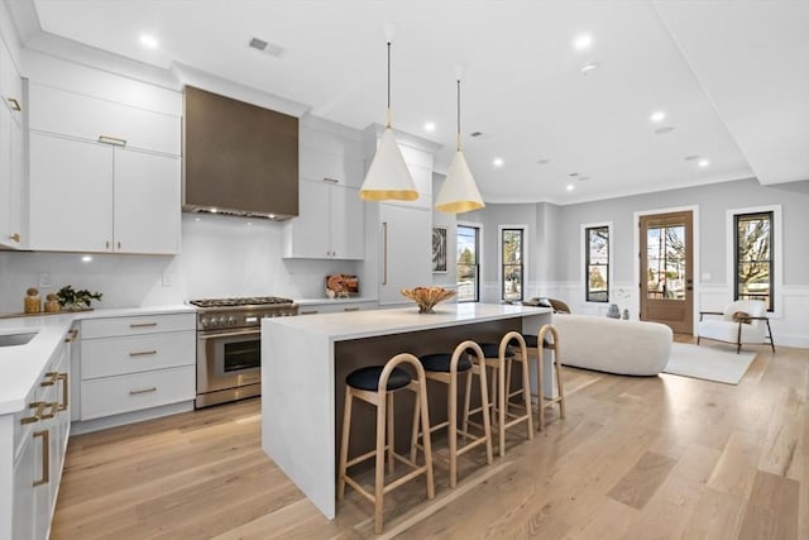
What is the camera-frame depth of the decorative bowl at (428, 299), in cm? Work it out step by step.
Edge pixels: (402, 294), (455, 294)
Real size parallel to the image plane ≈ 38.8 cm
Size in the image = 455 − 402 = 53 px
Focal length ≈ 390 px
Distance from the camera = focal length × real size / size in the image = 390 × 38.8 / 53 = 285.5 cm
